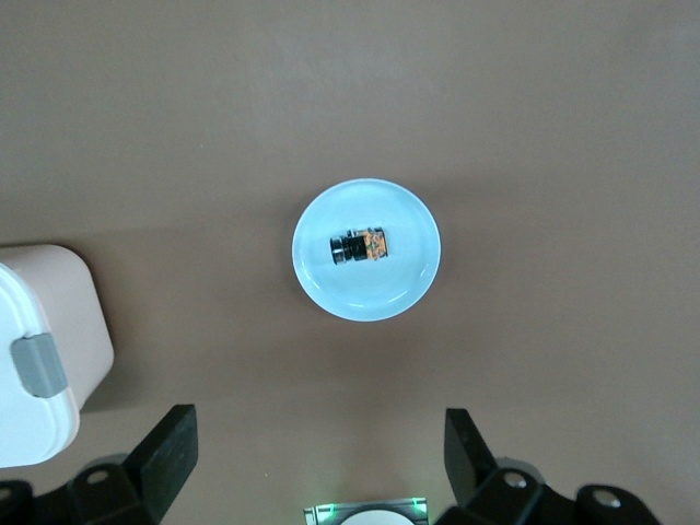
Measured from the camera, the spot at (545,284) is 56.3 cm away.
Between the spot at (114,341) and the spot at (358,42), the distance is 50.0 cm.
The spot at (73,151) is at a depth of 50.2 cm.
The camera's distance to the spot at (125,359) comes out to 58.7 cm.
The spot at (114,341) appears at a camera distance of 57.8 cm.
